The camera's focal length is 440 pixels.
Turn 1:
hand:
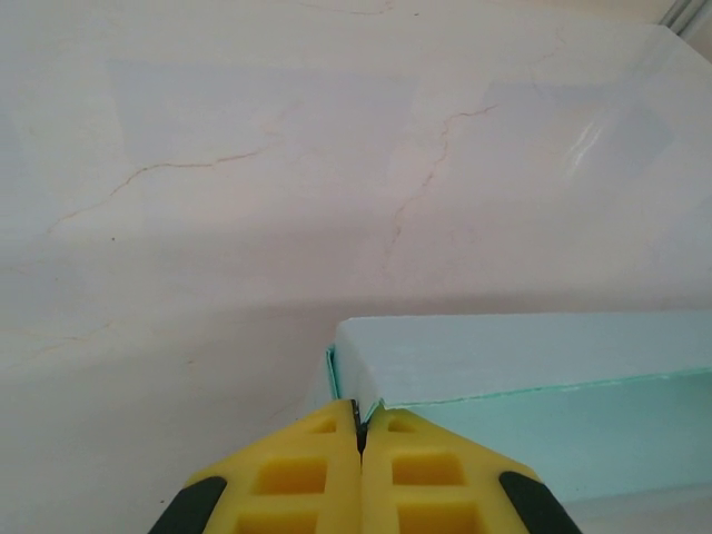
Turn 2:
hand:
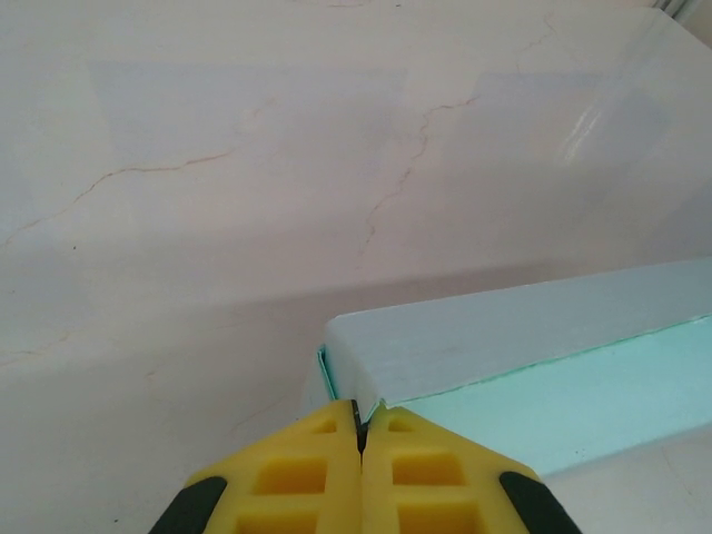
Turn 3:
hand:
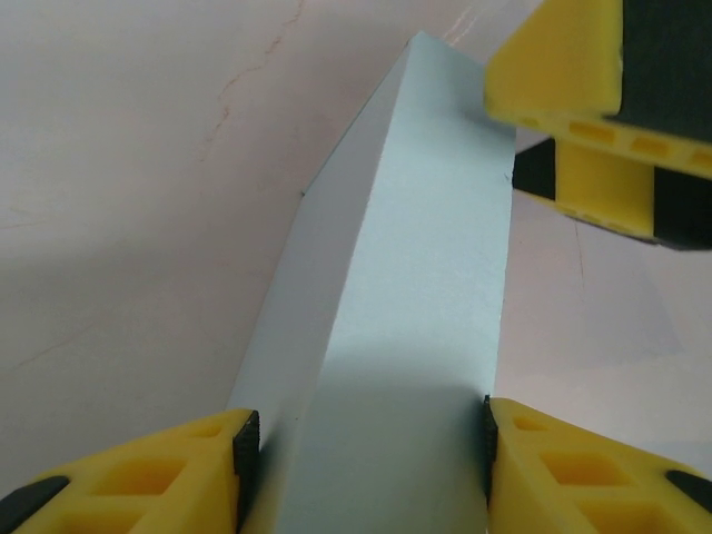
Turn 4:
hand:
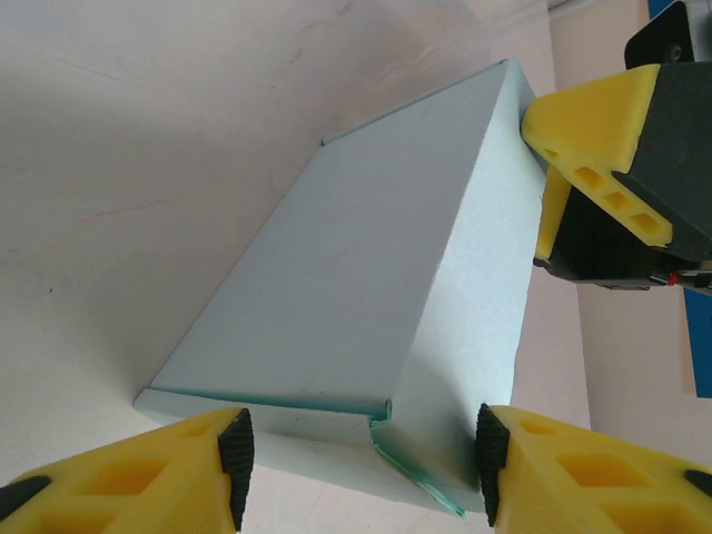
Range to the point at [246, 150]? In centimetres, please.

about 18.8 centimetres

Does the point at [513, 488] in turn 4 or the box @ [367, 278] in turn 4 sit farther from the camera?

the box @ [367, 278] in turn 4

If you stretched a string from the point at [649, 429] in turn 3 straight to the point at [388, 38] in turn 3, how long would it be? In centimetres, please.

about 32.3 centimetres

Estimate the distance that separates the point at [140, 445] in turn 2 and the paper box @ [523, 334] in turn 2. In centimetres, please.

about 15.6 centimetres

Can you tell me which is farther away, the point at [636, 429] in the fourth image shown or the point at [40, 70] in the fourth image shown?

the point at [636, 429] in the fourth image shown

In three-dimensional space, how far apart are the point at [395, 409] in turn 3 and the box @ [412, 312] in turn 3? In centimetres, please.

about 2.1 centimetres

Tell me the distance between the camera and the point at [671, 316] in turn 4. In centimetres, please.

about 61.9 centimetres

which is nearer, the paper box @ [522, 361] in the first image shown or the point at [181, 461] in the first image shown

the paper box @ [522, 361] in the first image shown

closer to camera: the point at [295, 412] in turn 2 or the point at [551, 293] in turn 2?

the point at [551, 293] in turn 2

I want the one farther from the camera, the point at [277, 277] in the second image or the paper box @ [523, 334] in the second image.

the point at [277, 277] in the second image

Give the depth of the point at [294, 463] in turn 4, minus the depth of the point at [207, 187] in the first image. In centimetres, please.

-13.9 centimetres

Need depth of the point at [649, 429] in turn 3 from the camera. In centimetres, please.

about 29.8 centimetres

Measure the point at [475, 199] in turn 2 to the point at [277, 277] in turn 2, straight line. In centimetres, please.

about 15.2 centimetres

